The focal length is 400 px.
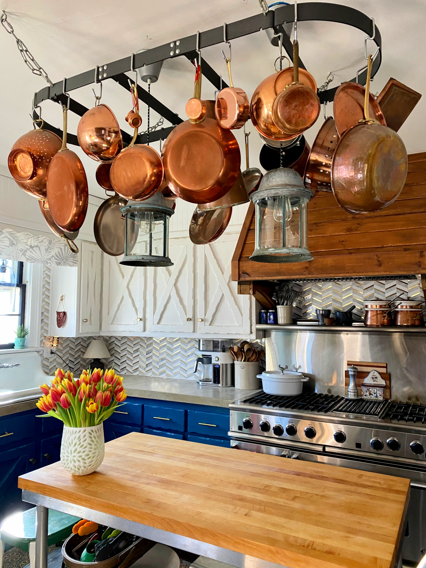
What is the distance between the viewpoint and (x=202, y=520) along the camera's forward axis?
1.18m

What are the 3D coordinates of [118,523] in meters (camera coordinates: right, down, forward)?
(-0.30, 0.76, 1.28)

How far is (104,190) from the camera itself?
3834 millimetres

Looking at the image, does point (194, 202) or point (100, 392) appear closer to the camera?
point (194, 202)

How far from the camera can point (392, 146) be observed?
1034 mm

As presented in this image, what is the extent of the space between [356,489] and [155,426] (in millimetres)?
2215

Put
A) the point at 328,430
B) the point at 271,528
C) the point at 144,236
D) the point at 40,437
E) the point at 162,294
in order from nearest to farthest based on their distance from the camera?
the point at 271,528
the point at 144,236
the point at 328,430
the point at 40,437
the point at 162,294

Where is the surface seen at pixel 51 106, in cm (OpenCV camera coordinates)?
(-88, -96, 220)

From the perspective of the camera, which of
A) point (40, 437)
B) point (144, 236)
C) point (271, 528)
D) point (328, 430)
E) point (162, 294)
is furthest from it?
point (162, 294)

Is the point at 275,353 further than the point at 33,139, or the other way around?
the point at 275,353

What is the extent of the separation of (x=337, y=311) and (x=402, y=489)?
1902mm

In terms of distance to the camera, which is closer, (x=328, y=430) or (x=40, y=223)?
(x=328, y=430)

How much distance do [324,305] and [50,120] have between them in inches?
97.0

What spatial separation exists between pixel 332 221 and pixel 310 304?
863mm

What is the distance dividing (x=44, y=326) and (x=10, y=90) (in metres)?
2.47

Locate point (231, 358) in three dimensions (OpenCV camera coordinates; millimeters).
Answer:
(163, 675, 3648)

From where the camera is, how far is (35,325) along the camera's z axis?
3.92 m

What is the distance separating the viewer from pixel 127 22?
157 cm

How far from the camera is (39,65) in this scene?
187 cm

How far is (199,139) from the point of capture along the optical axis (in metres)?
1.17

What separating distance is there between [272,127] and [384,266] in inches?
70.7

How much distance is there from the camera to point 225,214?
170cm

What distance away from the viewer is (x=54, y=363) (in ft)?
13.3
